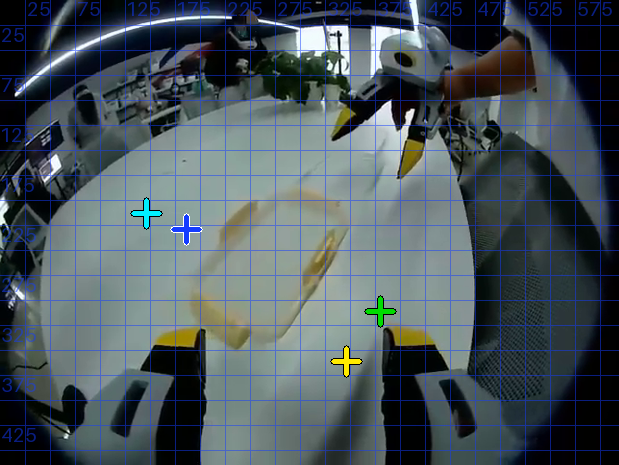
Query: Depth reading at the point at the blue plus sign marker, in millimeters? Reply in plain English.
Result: Looks like 248 millimetres.
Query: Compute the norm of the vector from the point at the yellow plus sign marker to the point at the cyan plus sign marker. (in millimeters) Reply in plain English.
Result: Around 373 millimetres.
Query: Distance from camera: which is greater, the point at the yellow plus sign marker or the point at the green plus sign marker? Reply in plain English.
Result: Looks like the point at the green plus sign marker.
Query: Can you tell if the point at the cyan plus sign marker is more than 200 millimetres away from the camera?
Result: Yes.
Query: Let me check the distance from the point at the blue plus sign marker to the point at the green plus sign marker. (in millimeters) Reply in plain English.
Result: Around 255 millimetres.
